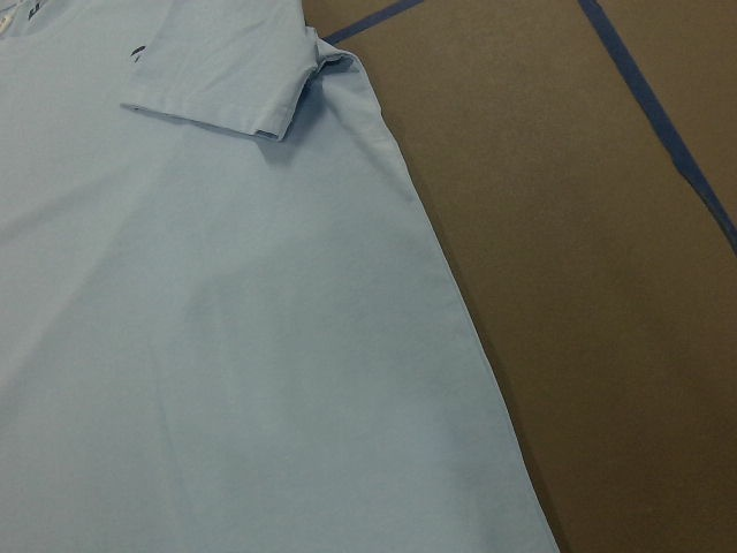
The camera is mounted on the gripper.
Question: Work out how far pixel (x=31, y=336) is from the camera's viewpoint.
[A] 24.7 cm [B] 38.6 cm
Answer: [B] 38.6 cm

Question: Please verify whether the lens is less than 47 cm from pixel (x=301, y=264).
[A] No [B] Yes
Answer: [B] Yes

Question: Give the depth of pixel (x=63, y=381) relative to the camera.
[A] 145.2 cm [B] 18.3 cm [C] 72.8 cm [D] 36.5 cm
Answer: [D] 36.5 cm

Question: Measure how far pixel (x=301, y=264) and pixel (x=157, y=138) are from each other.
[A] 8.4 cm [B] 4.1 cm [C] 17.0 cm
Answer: [C] 17.0 cm

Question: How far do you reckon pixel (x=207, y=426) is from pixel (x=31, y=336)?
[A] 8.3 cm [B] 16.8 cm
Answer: [B] 16.8 cm

